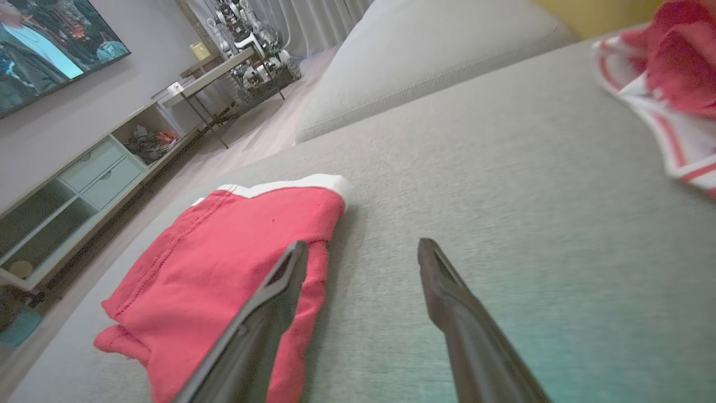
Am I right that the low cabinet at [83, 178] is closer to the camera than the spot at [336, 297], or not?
no
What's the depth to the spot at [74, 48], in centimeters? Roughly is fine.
180 cm
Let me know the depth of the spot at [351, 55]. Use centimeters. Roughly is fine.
71 cm
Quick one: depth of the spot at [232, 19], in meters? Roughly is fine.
2.16 m
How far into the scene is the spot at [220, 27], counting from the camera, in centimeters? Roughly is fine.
219 cm
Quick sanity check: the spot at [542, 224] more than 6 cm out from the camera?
yes
